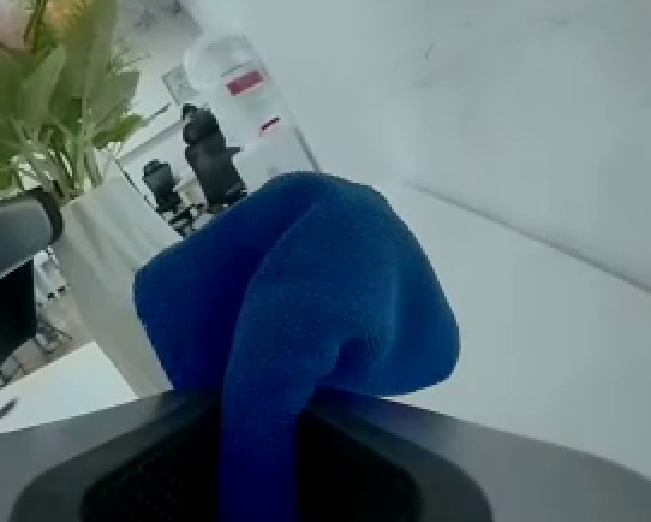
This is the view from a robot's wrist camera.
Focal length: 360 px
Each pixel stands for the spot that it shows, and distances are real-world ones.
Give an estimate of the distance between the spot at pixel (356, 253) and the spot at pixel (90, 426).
77 millimeters
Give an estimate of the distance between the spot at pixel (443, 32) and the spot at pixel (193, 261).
292 millimeters
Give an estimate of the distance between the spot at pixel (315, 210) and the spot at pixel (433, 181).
415 millimeters
